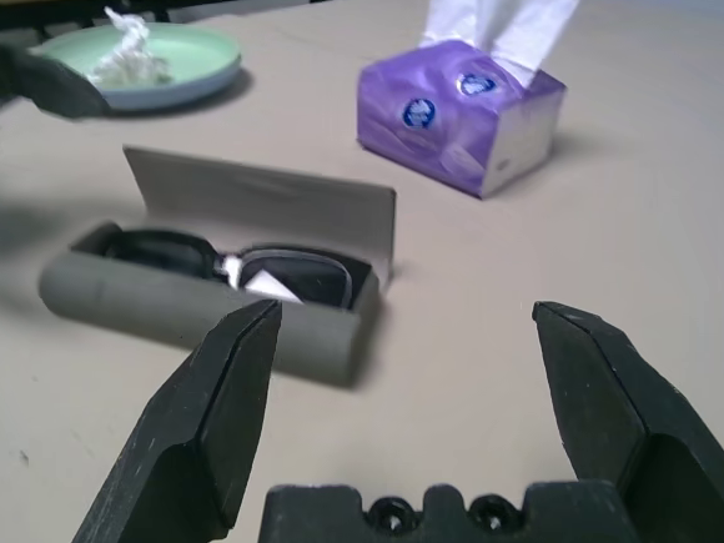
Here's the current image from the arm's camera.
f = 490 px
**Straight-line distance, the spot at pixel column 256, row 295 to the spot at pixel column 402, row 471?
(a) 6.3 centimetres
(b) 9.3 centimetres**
b

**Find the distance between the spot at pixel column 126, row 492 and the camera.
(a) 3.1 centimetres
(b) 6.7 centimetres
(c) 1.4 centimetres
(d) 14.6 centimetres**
b

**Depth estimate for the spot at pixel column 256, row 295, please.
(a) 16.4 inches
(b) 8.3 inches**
b

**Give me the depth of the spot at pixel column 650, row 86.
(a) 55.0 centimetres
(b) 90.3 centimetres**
a

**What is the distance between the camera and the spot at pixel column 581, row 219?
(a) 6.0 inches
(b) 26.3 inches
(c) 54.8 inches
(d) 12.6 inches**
d

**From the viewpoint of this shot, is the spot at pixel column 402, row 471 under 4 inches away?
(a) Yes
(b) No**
b

